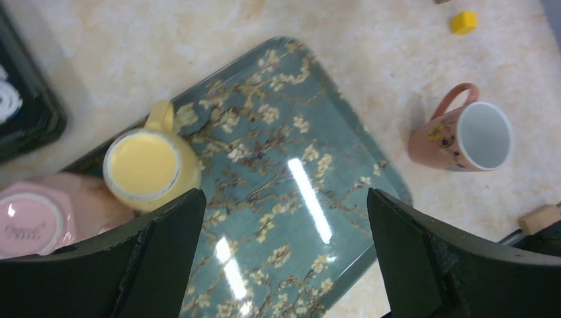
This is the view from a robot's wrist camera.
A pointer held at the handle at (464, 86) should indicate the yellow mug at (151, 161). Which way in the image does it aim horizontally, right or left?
left
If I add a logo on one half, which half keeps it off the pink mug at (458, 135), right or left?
left
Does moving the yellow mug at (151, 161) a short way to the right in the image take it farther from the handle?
no
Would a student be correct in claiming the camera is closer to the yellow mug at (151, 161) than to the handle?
yes
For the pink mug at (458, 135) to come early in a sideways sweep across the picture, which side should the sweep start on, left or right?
right
